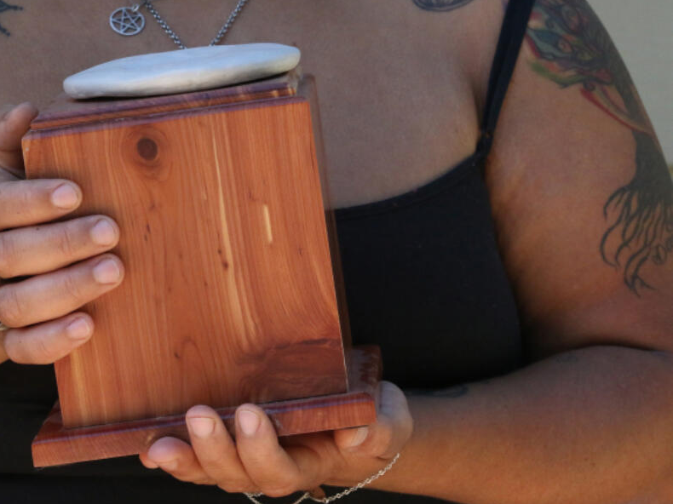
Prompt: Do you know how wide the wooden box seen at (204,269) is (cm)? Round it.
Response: 14 cm

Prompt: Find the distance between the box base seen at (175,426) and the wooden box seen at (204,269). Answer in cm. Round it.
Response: 6 cm

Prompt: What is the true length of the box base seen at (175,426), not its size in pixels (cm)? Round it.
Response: 14 cm

